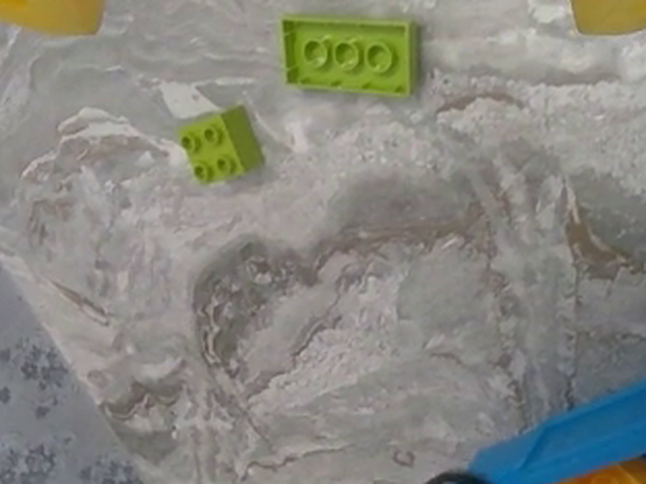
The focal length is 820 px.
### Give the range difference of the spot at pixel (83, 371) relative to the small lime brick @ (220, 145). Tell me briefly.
17.1 centimetres more distance.

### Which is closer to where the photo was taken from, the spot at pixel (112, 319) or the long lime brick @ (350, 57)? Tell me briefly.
The long lime brick @ (350, 57), I think.

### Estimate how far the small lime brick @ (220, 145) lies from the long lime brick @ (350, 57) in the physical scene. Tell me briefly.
8.5 centimetres or so.

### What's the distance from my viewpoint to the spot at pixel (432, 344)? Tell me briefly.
42.2 centimetres from the camera.

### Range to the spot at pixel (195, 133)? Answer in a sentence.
Its depth is about 41.9 centimetres.

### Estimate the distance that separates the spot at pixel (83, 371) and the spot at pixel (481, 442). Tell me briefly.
Approximately 30.0 centimetres.

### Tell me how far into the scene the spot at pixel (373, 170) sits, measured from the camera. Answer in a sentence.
I'd estimate 39.8 centimetres.

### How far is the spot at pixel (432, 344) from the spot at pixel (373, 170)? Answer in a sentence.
That's roughly 9.7 centimetres.

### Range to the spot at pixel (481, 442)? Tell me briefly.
Somewhere near 43.1 centimetres.

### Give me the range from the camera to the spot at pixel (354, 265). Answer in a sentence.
The spot at pixel (354, 265) sits about 42.7 centimetres away.

